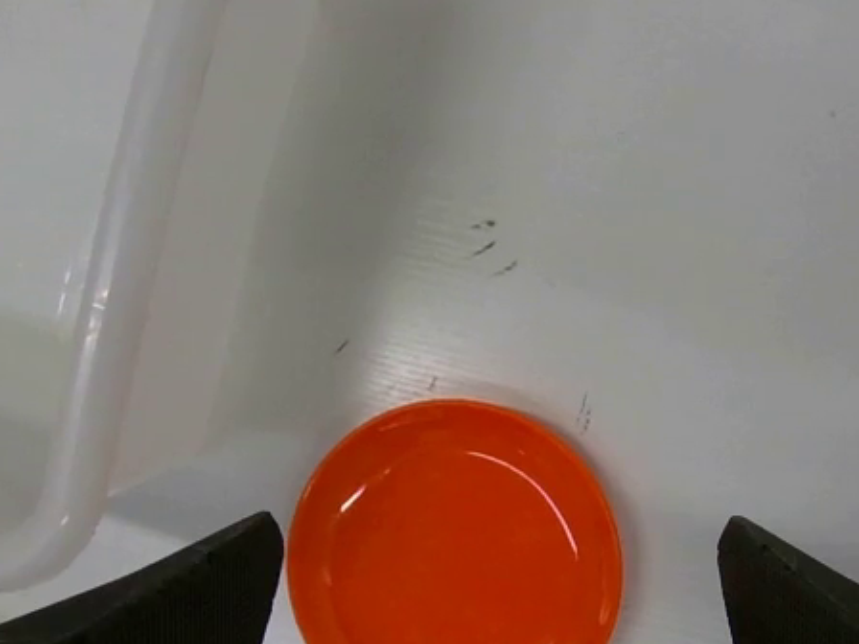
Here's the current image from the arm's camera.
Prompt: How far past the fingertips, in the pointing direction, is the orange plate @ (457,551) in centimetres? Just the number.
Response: 10.0

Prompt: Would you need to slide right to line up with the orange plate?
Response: no

